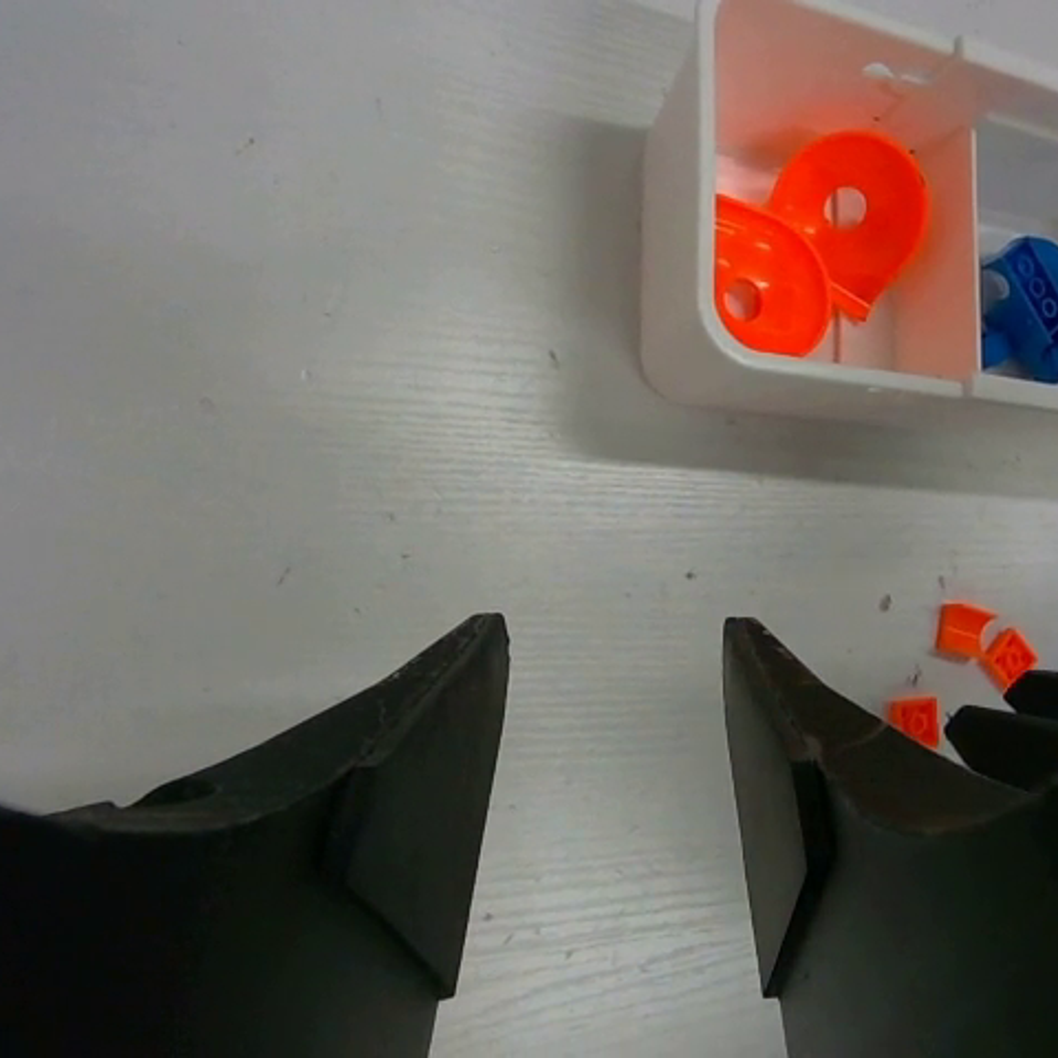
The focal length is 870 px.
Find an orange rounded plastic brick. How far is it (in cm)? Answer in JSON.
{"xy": [867, 247], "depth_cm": 26.6}
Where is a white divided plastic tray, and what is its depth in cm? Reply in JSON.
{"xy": [1023, 148], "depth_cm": 26.7}
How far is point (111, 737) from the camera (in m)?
0.194
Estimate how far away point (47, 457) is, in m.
0.193
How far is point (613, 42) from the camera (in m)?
0.257
